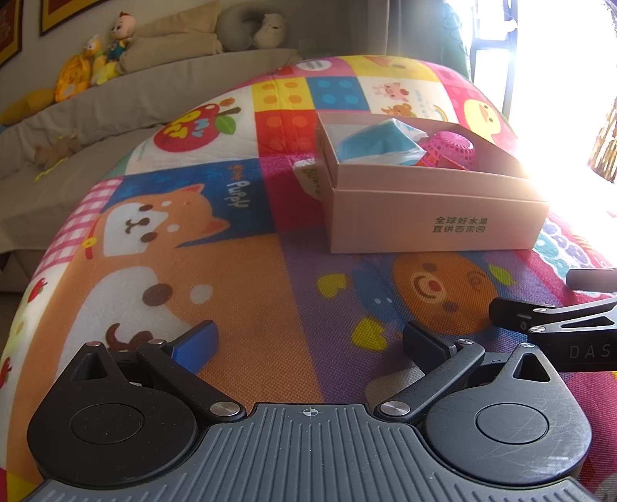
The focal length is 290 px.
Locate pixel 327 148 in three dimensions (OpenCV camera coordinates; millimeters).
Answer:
(15, -84, 216)

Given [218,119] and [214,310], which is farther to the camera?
[218,119]

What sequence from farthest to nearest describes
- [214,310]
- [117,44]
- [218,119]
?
1. [117,44]
2. [218,119]
3. [214,310]

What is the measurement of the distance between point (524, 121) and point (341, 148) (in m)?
2.870

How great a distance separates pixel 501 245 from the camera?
0.211 metres

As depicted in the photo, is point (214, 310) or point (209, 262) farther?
point (209, 262)

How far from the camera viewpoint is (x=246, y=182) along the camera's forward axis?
319 millimetres

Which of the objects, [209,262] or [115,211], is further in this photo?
[115,211]

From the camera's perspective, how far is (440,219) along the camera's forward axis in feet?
0.632

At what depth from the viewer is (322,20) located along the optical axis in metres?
1.006

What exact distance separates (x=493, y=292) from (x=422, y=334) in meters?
0.104

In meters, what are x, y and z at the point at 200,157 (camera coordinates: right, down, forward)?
(-0.154, -0.137, 0.370)

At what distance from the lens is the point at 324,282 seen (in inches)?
7.43

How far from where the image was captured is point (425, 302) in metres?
0.173

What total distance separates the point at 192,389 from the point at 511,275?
0.755 ft

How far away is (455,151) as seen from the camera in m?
0.270

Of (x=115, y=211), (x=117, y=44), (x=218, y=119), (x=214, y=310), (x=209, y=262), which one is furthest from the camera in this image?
(x=117, y=44)

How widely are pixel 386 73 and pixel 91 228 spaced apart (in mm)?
571

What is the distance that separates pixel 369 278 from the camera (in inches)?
7.50

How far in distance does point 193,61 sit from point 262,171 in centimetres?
98.0

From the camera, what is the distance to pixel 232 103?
16.50 inches

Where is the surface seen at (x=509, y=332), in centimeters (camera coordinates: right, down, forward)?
(12.9, 5.0, 14.8)

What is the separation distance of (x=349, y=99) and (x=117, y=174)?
0.398m
